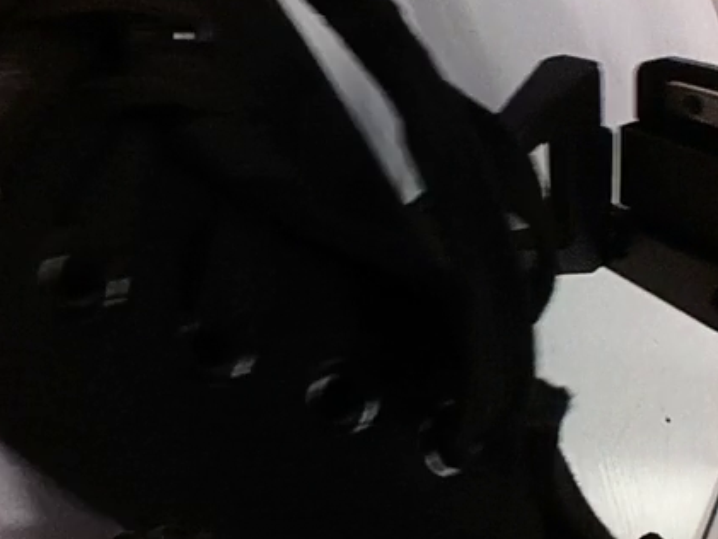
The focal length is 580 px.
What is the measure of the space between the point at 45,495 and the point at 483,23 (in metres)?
0.190

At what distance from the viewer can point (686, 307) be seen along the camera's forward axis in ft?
0.485

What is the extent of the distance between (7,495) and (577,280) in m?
0.200

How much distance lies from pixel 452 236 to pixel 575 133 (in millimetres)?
72

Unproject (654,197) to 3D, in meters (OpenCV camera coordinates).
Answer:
(0.086, -0.022, 0.154)

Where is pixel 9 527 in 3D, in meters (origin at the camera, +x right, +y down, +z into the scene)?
(-0.063, 0.046, 0.085)

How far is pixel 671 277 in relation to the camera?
0.151 metres

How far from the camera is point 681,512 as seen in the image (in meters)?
0.295

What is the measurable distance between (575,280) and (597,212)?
0.054 metres

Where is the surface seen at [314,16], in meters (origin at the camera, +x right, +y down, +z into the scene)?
(-0.012, -0.063, 0.136)

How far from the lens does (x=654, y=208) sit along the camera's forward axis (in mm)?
156

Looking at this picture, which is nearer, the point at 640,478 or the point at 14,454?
the point at 14,454

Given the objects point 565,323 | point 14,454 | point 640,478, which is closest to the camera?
point 14,454

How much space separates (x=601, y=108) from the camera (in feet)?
0.501

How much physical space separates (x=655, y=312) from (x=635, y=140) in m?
0.152

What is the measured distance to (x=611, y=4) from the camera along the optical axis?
273 millimetres

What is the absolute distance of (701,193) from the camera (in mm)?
136

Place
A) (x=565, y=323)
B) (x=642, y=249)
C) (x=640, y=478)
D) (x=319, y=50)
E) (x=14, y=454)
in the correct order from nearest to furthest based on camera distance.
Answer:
1. (x=14, y=454)
2. (x=319, y=50)
3. (x=642, y=249)
4. (x=565, y=323)
5. (x=640, y=478)

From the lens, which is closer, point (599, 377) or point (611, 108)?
point (599, 377)

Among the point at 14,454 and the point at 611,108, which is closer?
the point at 14,454

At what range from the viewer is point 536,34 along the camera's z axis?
0.212 m

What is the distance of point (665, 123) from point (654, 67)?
0.056ft

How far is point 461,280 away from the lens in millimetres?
101
